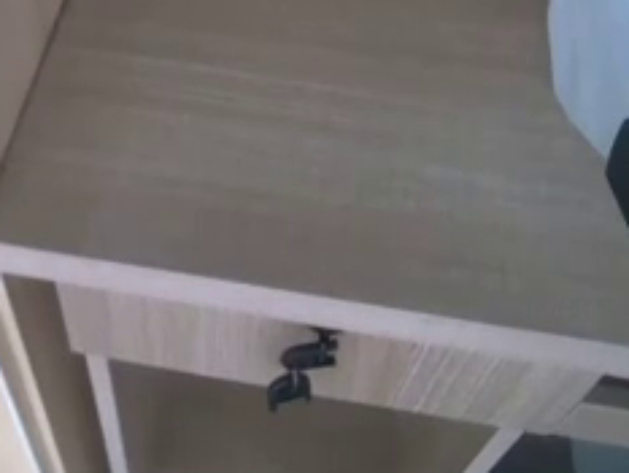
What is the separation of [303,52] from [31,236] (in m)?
0.187

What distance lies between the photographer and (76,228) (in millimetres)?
425

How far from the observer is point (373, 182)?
461 millimetres

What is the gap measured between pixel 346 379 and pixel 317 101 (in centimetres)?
16.0

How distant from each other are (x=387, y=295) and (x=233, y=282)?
72 millimetres

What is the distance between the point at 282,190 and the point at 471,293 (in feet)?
0.337

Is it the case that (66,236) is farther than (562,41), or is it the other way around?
(562,41)

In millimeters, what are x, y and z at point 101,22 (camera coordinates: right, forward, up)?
(-120, 497, 121)

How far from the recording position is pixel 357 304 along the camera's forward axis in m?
0.424

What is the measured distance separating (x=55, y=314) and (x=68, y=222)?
15.6cm

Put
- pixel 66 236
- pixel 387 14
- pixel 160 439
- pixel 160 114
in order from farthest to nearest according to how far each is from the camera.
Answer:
pixel 160 439 > pixel 387 14 > pixel 160 114 > pixel 66 236

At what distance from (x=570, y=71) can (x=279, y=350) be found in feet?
0.689

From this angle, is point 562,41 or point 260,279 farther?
point 562,41

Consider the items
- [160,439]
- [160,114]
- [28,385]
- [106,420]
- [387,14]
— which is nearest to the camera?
[160,114]

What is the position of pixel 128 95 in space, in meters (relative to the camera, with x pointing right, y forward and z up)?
(-0.099, 0.471, 0.075)

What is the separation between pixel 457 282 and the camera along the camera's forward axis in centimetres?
43.6

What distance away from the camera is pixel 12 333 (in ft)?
1.672

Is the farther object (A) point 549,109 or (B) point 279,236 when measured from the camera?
(A) point 549,109

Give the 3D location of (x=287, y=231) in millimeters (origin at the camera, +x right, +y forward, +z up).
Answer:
(-12, 439, 1)

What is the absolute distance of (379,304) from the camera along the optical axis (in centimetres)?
42.4

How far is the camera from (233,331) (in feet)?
1.582

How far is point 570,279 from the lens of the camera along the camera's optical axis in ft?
1.461

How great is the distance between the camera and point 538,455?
3.888 feet
